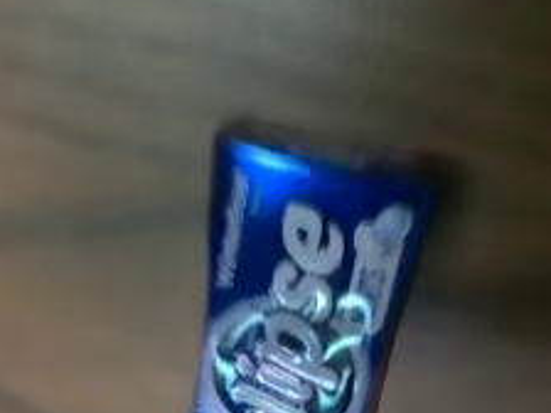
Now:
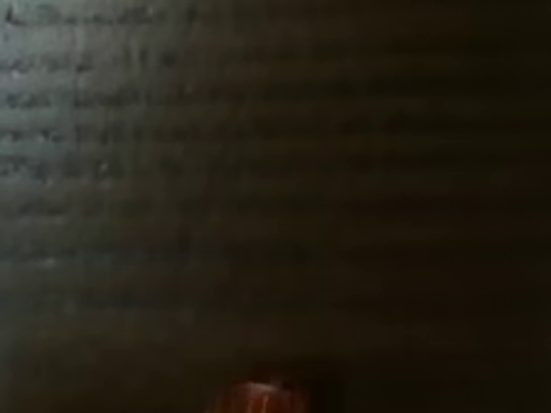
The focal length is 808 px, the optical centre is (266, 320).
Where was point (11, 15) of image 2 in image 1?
out of view
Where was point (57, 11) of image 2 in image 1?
out of view
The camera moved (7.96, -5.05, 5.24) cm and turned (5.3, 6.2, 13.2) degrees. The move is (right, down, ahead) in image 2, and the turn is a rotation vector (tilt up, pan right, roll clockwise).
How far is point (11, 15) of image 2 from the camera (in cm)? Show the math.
Match in image 1: out of view, so can't triangulate
Depth ≈ 7.7 cm
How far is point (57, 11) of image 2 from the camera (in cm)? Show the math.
Match in image 1: out of view, so can't triangulate
Depth ≈ 7.6 cm
